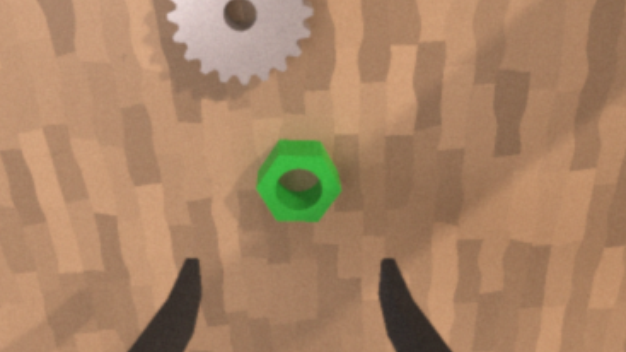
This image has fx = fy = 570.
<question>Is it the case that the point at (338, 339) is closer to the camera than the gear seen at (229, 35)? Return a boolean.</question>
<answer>False</answer>
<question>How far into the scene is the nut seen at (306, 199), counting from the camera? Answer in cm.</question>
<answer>21 cm.</answer>
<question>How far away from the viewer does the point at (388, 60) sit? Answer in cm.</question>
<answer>19 cm.</answer>
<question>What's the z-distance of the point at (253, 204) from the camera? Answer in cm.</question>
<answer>21 cm.</answer>
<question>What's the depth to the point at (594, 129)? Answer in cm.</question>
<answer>20 cm.</answer>
